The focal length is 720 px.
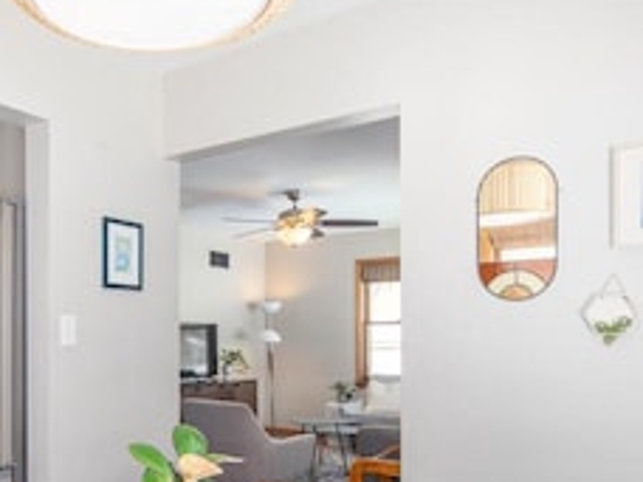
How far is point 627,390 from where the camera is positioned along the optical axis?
87.0 inches

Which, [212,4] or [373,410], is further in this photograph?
[373,410]

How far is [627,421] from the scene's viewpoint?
220cm

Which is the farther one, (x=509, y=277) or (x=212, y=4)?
(x=509, y=277)

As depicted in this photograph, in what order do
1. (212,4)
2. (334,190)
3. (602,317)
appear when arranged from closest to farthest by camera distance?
(212,4) < (602,317) < (334,190)

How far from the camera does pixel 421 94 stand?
8.63 feet

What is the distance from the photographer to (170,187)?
3.22 metres

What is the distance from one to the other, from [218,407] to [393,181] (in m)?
2.23

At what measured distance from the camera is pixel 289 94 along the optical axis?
2890 mm

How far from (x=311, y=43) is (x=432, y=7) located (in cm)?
46

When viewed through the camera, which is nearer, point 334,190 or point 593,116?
point 593,116

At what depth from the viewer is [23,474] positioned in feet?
8.25

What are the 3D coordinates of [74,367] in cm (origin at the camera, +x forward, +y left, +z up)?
(262, 96, -49)

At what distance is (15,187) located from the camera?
10.9ft

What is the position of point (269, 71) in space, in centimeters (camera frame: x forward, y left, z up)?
(294, 24, 64)

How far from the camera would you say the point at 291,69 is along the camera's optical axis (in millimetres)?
2899

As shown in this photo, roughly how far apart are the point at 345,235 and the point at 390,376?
1618 mm

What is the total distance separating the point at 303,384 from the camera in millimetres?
8377

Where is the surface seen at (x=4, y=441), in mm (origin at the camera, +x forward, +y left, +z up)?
(2496, 1207, -759)

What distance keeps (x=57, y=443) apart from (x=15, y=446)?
0.61ft

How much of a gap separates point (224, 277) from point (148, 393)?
5.25 meters

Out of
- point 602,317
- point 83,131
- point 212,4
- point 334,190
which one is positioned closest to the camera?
point 212,4

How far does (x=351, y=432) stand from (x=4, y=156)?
13.7 ft
